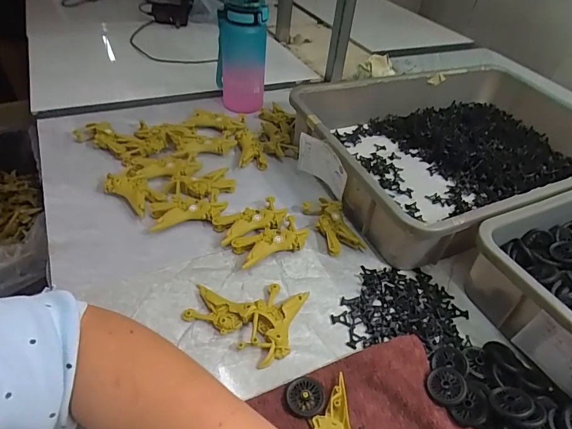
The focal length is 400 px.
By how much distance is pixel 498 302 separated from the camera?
452 mm

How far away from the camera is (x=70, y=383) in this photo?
1.001 feet

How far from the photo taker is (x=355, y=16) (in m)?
0.828

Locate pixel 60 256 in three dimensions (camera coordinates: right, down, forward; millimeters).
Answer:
(-269, 50, 485)

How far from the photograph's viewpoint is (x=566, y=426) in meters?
0.349

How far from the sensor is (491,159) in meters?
0.694

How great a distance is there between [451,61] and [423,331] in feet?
2.978

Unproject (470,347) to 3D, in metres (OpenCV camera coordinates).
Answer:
(0.205, 0.148, 0.434)

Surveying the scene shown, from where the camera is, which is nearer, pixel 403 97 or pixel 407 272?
pixel 407 272

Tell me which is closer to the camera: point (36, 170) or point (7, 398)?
point (7, 398)

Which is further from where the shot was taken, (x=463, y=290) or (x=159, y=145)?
(x=159, y=145)

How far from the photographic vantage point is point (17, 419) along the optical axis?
272 millimetres

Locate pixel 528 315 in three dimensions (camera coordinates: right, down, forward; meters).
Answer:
(0.262, 0.109, 0.419)

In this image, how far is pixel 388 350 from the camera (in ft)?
1.367

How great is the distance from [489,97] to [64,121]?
857 millimetres

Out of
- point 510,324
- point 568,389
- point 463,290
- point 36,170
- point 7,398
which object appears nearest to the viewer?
point 7,398

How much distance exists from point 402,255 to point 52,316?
0.379 m

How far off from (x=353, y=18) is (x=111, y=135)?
53.7 cm

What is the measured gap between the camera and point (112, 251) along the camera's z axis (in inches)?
19.88

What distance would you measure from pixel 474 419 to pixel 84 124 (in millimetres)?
717

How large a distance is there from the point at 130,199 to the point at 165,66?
0.569 meters

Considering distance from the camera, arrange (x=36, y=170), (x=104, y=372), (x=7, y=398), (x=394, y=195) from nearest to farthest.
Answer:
(x=7, y=398) → (x=104, y=372) → (x=394, y=195) → (x=36, y=170)

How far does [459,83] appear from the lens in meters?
0.817
